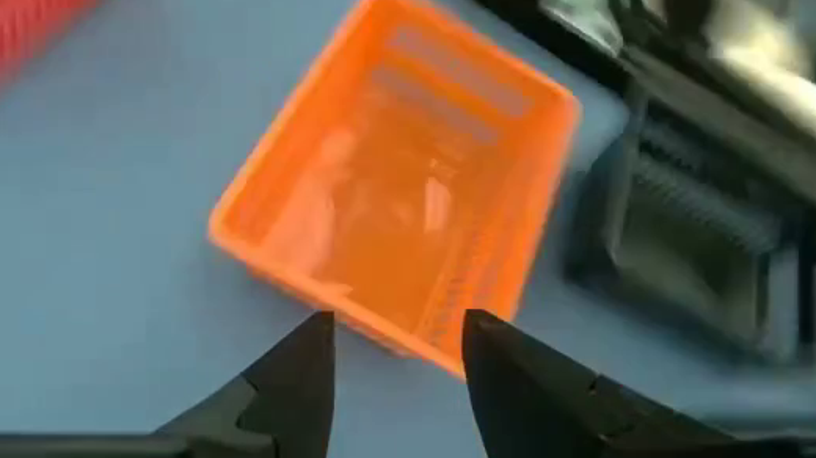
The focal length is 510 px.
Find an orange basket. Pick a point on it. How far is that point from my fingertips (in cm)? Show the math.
Where the fingertips would meet: pixel (397, 329), depth ≈ 10.9 cm
Orange basket: pixel (383, 207), depth ≈ 25.2 cm
Ahead = object depth − fingertip depth = 25.2 − 10.9 = 14.3 cm
Right of the fingertips ≈ 0.7 cm
Down from the fingertips ≈ -3.6 cm
Total distance = √(ahead² + right² + down²) = √(14.3² + 0.7² + (-3.6)²) = 14.8 cm
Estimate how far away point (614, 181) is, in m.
0.269
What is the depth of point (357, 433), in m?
0.215
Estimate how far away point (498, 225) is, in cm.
23.2
